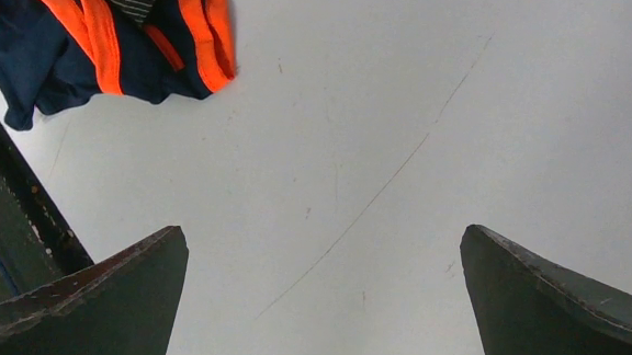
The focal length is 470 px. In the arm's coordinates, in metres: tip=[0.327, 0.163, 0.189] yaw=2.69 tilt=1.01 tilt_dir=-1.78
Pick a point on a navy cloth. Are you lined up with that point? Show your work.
Navy cloth: pixel (42, 68)
Spot straight below the gripper: (419, 225)
Offset right in the picture ≈ -0.283 m
Offset up in the picture ≈ 0.123 m
Picture right, in the arm's axes = (cos(yaw), sin(yaw)) = (cos(2.69), sin(2.69)) = (-0.900, 0.436)
Picture up, in the arm's axes = (-sin(yaw), cos(yaw)) = (-0.436, -0.900)
Move = offset right * picture right + offset up * picture up = -0.283 * (-0.900, 0.436) + 0.123 * (-0.436, -0.900) = (0.201, -0.234) m
Goal = tip + move = (0.327, 0.163) + (0.201, -0.234) = (0.528, -0.071) m
Length of the move = sqrt(0.201^2 + (-0.234)^2) = 0.308 m
Lined up (within 0.02 m)? 0.308 >= 0.02, so no
